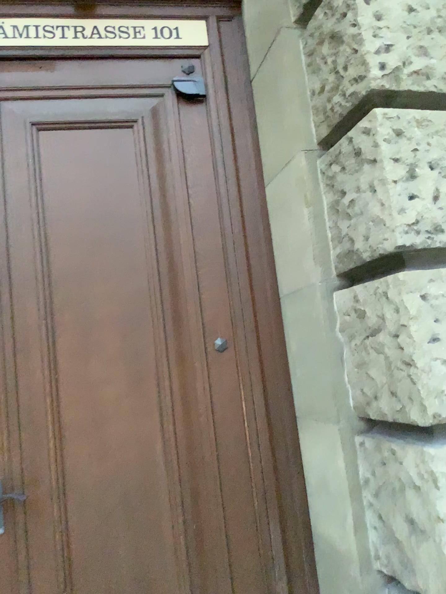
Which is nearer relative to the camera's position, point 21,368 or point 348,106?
point 348,106

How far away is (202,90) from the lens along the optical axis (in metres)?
2.24

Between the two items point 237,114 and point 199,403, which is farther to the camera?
point 237,114

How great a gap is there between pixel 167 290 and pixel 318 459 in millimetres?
903

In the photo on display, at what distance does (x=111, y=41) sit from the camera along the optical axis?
221cm

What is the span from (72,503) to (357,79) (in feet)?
6.07

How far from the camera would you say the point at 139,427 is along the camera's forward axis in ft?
6.56

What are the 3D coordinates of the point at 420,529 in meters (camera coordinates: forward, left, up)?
(1.42, -0.57, -0.69)

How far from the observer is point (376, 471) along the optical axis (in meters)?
1.62

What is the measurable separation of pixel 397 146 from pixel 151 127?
114 centimetres

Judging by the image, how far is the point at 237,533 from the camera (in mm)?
1994

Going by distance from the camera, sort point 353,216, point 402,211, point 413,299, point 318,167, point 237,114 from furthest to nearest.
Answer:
1. point 237,114
2. point 318,167
3. point 353,216
4. point 402,211
5. point 413,299

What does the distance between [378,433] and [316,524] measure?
1.71ft

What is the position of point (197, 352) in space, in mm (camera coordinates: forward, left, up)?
(2094, 104, -264)

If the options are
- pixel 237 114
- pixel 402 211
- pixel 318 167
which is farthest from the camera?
pixel 237 114

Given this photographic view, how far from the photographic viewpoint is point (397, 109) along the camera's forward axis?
157 cm

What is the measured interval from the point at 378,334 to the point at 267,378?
663mm

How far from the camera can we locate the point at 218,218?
2.19 meters

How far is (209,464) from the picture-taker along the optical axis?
2.03 meters

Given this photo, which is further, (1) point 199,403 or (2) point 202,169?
(2) point 202,169

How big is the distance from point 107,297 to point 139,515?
2.89 feet

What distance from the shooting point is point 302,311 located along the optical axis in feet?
6.41

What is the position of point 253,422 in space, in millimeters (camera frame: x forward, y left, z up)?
(2064, -130, -551)
